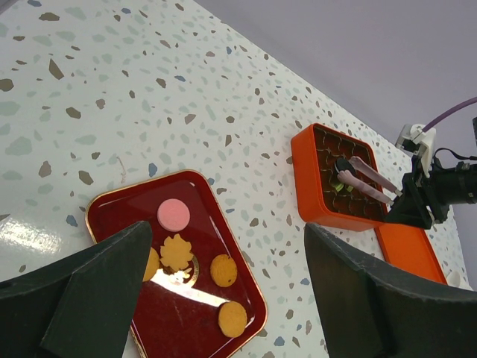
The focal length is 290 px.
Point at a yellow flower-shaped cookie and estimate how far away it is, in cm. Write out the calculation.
Location: (176, 255)
Edges: (163, 245), (189, 260)
Size in pixels = √((189 - 163)² + (260 - 245)²) = 30 px
Physical size ≈ 3.7 cm
Depth = focal length · physical size / size in pixels = 290 · 3.7 / 30 = 35.8 cm
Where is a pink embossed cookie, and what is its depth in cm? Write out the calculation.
Location: (173, 212)
Edges: (161, 203), (185, 227)
Size in pixels = √((185 - 161)² + (227 - 203)²) = 34 px
Physical size ≈ 4.4 cm
Depth = focal length · physical size / size in pixels = 290 · 4.4 / 34 = 37.5 cm
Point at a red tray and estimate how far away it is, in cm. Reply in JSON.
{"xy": [173, 326], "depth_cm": 33.9}
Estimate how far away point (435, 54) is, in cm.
61.2
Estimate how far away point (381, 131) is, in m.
0.807
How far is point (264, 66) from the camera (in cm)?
63.6
